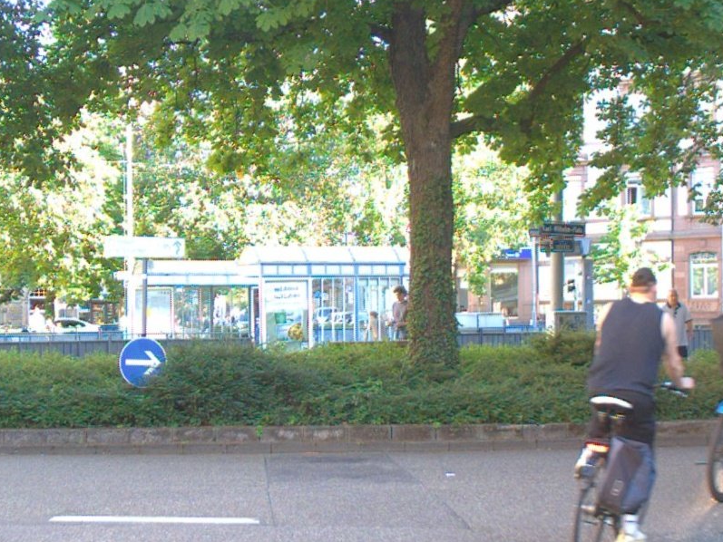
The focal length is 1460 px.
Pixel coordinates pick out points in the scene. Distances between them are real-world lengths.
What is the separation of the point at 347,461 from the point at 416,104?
6620 mm

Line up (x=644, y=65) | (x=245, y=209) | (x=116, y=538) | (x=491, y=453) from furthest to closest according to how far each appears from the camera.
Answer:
(x=245, y=209)
(x=644, y=65)
(x=491, y=453)
(x=116, y=538)

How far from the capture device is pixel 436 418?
1730 centimetres

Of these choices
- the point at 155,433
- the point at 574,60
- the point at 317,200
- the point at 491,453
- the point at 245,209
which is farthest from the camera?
the point at 317,200

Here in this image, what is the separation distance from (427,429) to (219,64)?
30.5 feet

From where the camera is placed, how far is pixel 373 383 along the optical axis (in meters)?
18.5

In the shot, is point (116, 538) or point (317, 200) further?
point (317, 200)

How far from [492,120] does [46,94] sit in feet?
22.6

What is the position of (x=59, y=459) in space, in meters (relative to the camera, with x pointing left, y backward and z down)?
(3.25, -15.55, 1.94)

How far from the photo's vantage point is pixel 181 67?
22318mm

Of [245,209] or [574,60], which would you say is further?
[245,209]

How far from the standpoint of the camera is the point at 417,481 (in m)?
12.9

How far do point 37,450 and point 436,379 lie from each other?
5.38 metres

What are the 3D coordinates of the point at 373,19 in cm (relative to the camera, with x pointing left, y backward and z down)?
(-16, -2265, -367)

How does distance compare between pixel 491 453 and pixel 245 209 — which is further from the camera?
pixel 245 209

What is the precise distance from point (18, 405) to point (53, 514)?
6.77m

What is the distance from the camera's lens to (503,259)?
7402 centimetres

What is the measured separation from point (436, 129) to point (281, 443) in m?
5.21

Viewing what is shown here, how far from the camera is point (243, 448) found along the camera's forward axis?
54.9 ft

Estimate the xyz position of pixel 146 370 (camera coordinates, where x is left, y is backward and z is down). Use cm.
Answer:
(265, -1787, 117)

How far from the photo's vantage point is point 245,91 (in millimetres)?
21433

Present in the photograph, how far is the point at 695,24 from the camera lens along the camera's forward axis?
21947mm

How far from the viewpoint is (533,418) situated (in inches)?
679
